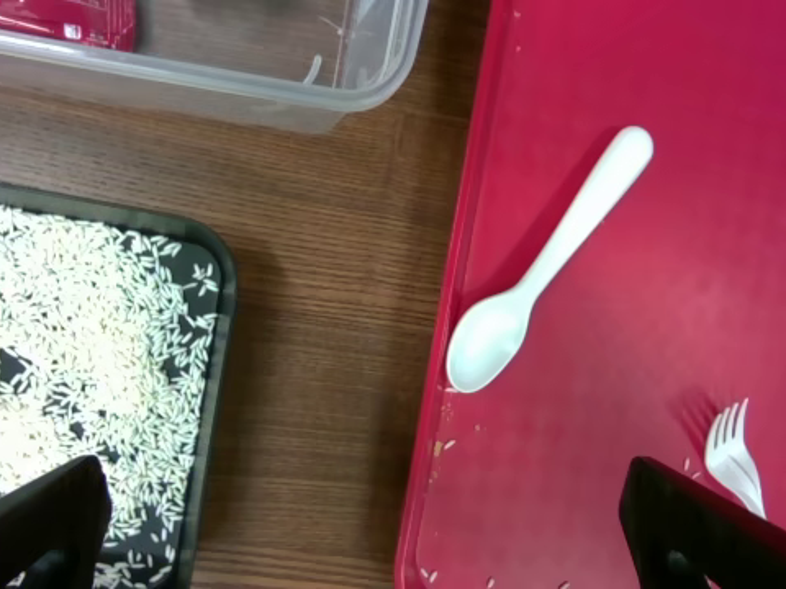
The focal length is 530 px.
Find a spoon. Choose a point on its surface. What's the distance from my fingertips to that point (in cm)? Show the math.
Where the fingertips would meet: pixel (364, 484), depth ≈ 9.5 cm
Spoon: pixel (493, 321), depth ≈ 26.0 cm
Forward = object depth - fingertip depth = 26.0 - 9.5 = 16.5 cm
Right of the fingertips ≈ 6.1 cm
Down from the fingertips ≈ -2.1 cm
Total distance = √(forward² + right² + down²) = √(16.5² + 6.1² + (-2.1)²) = 17.7 cm
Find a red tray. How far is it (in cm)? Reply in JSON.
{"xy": [716, 303], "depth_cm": 29.0}
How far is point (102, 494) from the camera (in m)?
0.095
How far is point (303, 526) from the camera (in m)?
0.263
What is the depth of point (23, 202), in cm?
22.1
